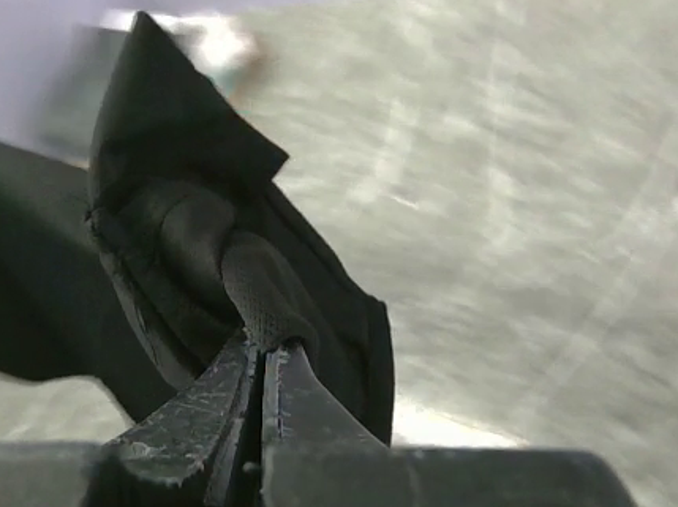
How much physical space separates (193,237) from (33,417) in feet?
2.028

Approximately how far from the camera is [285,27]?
80.0 cm

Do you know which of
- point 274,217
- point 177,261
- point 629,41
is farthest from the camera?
point 629,41

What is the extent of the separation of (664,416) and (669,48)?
324 millimetres

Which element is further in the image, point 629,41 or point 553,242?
point 629,41

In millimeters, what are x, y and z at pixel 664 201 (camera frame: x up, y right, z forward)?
(41, 253, 503)

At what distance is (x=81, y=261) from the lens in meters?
0.223

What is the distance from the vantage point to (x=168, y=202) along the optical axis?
0.564 feet

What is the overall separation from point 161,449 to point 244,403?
0.020 metres

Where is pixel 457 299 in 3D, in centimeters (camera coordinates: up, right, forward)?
(-3.9, 9.9, 53.4)

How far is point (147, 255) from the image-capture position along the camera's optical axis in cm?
16.8

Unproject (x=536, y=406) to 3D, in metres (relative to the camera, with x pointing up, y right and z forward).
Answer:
(-0.113, 0.145, 0.470)

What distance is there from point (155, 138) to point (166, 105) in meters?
0.014

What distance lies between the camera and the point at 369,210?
2.008ft

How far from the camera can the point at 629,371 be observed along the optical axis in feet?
1.498

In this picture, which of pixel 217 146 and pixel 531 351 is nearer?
pixel 217 146

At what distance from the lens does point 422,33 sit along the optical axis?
693 mm

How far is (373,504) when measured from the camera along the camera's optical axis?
0.104 feet

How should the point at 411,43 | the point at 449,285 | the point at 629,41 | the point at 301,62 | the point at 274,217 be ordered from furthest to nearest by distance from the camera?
the point at 301,62, the point at 411,43, the point at 629,41, the point at 449,285, the point at 274,217

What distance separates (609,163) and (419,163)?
0.549 feet

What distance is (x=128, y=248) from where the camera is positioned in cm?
16.7

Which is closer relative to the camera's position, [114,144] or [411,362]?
[114,144]

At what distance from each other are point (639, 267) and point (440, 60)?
30.3 centimetres
